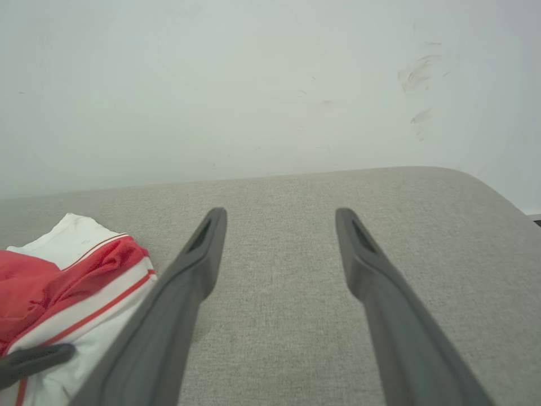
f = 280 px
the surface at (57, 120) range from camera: 0.61 meters.
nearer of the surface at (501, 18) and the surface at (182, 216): The surface at (182, 216).
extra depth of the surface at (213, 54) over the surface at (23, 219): 0.12 meters.
